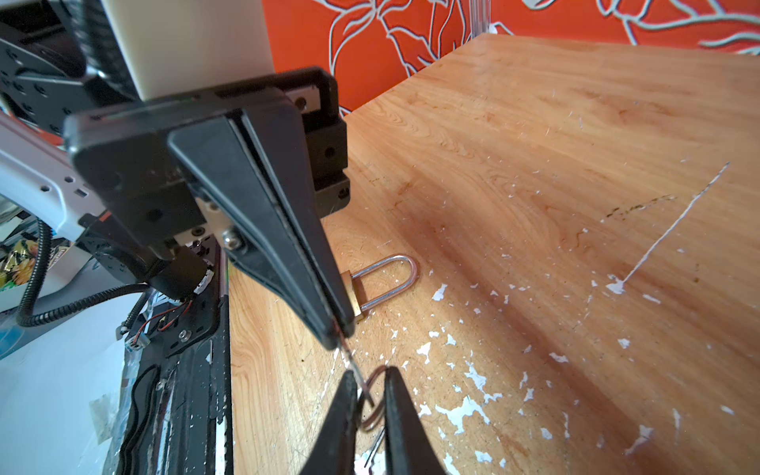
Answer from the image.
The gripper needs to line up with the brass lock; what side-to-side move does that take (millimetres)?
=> right: 6
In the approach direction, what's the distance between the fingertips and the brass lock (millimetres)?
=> 153
